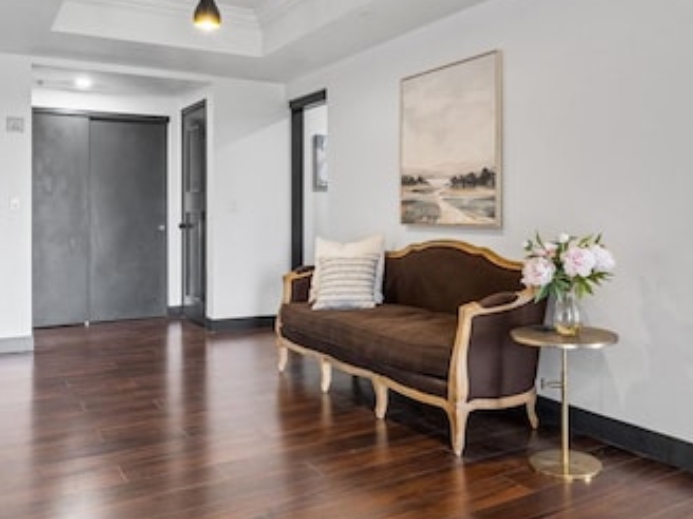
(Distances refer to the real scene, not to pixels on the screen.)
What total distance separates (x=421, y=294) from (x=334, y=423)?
1.19 metres

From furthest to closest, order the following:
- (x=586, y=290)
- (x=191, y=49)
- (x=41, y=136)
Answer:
(x=41, y=136), (x=191, y=49), (x=586, y=290)

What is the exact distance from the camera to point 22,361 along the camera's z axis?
18.4 ft

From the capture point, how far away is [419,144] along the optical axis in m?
4.79

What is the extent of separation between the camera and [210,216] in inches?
267

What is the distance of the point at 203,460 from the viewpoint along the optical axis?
3.29m

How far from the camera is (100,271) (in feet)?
24.6

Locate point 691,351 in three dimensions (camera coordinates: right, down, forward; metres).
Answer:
(1.55, 0.41, 2.97)

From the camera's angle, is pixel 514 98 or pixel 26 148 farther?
pixel 26 148

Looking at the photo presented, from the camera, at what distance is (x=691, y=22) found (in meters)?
2.87

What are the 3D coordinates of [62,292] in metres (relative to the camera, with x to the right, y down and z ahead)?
(-2.89, 0.32, 7.34)

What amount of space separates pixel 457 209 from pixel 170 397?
85.3 inches

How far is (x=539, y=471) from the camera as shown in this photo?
9.94ft

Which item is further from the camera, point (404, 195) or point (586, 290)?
point (404, 195)

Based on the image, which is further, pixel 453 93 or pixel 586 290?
pixel 453 93

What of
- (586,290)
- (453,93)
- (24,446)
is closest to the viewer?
(586,290)

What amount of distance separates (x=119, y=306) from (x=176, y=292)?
611mm

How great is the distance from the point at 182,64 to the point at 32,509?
14.0 feet

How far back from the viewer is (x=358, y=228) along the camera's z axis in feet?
18.8

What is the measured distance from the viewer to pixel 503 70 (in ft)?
13.0

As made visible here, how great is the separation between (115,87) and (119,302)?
2.27 meters

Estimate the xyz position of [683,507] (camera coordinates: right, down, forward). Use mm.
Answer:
(1318, 965, 2626)

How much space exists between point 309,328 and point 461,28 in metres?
2.20
